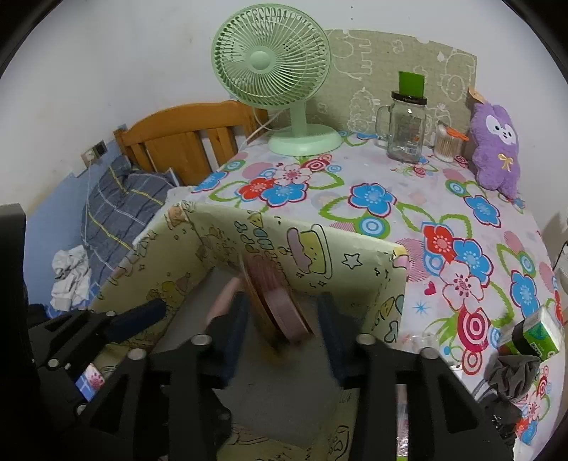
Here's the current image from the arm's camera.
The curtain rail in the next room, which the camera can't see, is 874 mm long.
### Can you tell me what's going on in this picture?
A black gripper is positioned over an open patterned container with a blurry item in it, beside a flowery tablecloth holding a green fan, a glass jar and a purple plush toy.

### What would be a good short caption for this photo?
A robot gripper reaches toward a fabric-patterned bin beside a flowery table.

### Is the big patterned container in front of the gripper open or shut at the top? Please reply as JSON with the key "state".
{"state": "open"}

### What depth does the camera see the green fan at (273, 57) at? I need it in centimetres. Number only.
24.8

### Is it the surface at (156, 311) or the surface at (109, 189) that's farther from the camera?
surface at (109, 189)

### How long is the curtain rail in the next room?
The curtain rail in the next room is 874 mm long.

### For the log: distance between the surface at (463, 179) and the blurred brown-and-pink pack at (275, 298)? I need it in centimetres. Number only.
44.2

